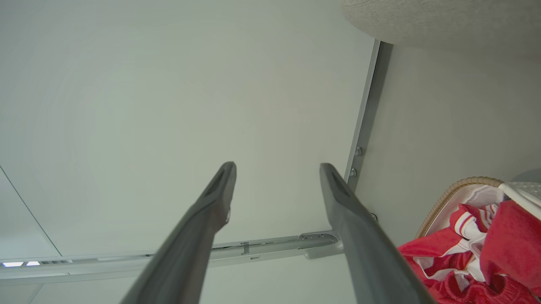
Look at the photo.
Input: For this image, is the camera closer to the clothing seen at [486, 257] or not, when compared with pixel [45, 286]?
Output: Yes.
Input: Tell me the distance from the viewpoint to pixel [47, 181]. Answer in inches.
Output: 24.7 inches.
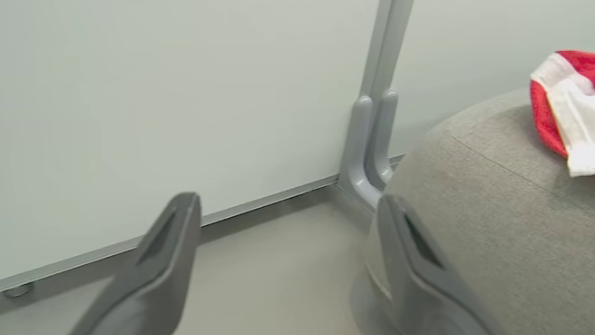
Input: For this image, is the camera closer to pixel [256, 215] or not, when compared with pixel [98, 10]?
Output: No.
Input: Tell me the distance from the viewpoint to pixel [562, 154]. Answer in inches.
Output: 16.7 inches.
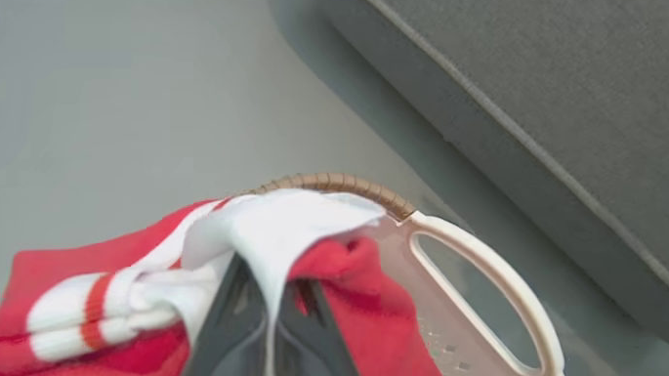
Input: For this image, is the camera closer to pixel [192, 145] or not, when compared with pixel [351, 57]?
Output: Yes.
Input: Tell me the distance from the viewpoint to pixel [107, 16]. Answer in inches.
Output: 17.6 inches.
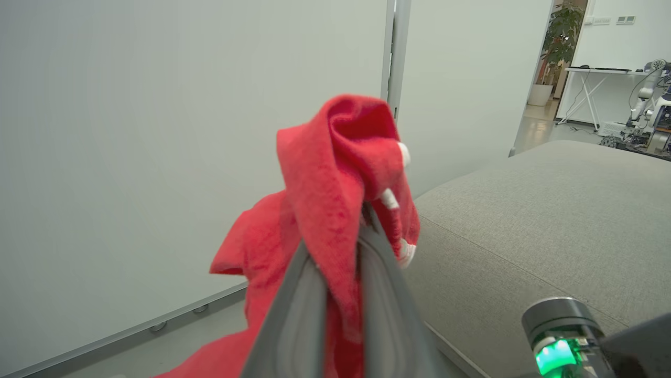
Input: For this image, is the camera closer to pixel [455, 138] or not, when compared with pixel [365, 22]?
Output: No.
Input: Tell me the distance from the viewpoint to pixel [159, 46]. Answer in inches.
Output: 16.0 inches.
